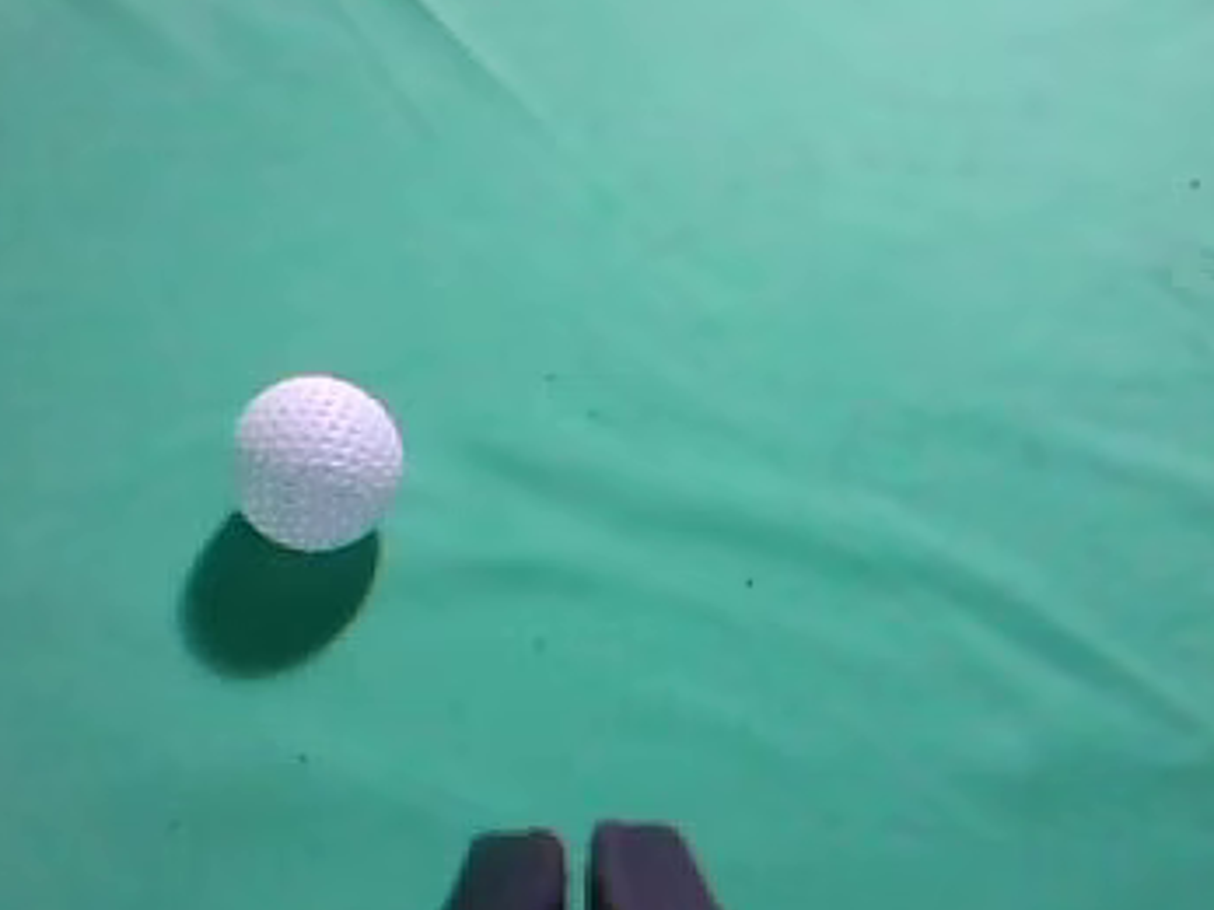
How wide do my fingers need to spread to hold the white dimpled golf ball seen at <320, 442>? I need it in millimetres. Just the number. 35
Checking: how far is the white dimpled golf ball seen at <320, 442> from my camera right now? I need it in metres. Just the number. 0.375
